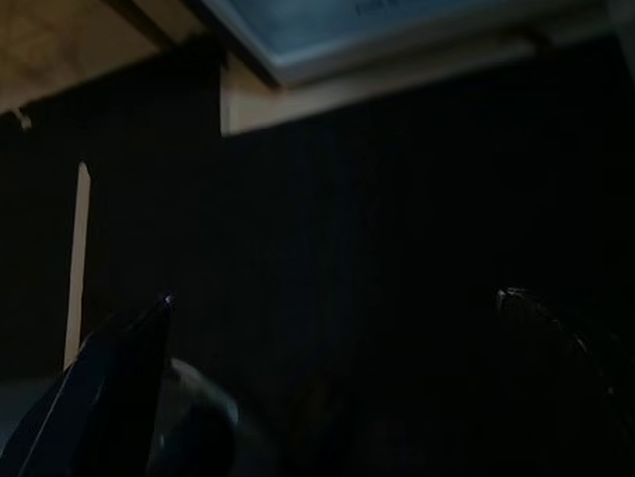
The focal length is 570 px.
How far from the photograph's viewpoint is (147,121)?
37.70 inches

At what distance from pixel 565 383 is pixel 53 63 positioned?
125.2 centimetres

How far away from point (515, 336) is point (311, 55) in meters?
0.730

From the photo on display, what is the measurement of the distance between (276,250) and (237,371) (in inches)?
6.66

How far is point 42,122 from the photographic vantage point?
1.078 meters

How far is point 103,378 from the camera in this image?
78 millimetres

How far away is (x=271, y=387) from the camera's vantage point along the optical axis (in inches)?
28.39

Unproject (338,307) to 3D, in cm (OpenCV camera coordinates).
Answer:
(2.7, 8.7, 72.6)

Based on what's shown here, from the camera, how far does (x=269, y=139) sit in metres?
0.847

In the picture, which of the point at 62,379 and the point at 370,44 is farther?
the point at 370,44

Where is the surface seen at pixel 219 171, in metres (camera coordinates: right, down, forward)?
(-0.151, -0.103, 0.866)

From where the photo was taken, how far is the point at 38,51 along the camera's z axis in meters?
1.169

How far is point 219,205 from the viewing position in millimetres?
846

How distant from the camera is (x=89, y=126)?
1.014 meters

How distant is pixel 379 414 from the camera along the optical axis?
2.169 feet

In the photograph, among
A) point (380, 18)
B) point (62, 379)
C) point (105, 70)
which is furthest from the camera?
point (105, 70)

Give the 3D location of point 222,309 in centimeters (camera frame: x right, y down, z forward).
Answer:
(-13.3, 9.8, 79.0)

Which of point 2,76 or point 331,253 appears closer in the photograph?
point 331,253

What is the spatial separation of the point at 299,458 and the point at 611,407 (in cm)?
64.1

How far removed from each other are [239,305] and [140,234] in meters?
0.223

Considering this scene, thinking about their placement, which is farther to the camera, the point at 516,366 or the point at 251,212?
the point at 251,212

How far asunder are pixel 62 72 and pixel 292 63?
22.73 inches

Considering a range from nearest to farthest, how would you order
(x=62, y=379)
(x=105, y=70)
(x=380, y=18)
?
(x=62, y=379) → (x=380, y=18) → (x=105, y=70)
